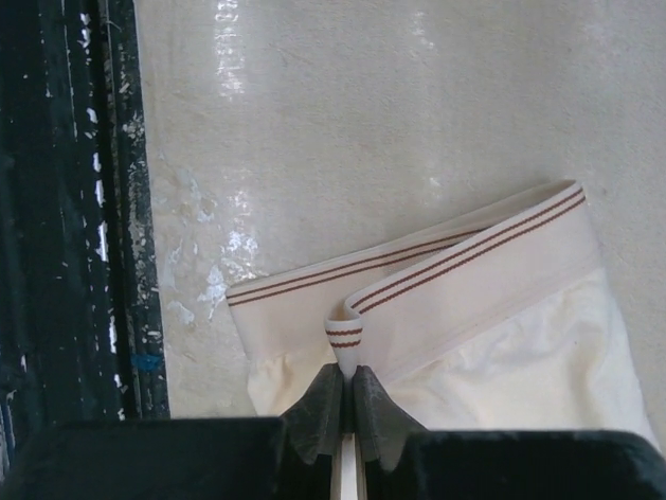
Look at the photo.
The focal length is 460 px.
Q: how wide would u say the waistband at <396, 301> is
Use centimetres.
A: roughly 5.3 centimetres
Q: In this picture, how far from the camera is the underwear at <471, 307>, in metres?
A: roughly 0.193 metres
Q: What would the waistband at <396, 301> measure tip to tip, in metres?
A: roughly 0.164 metres
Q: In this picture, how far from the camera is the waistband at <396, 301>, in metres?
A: roughly 0.186 metres
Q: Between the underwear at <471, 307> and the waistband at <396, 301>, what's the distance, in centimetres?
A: roughly 3.3 centimetres
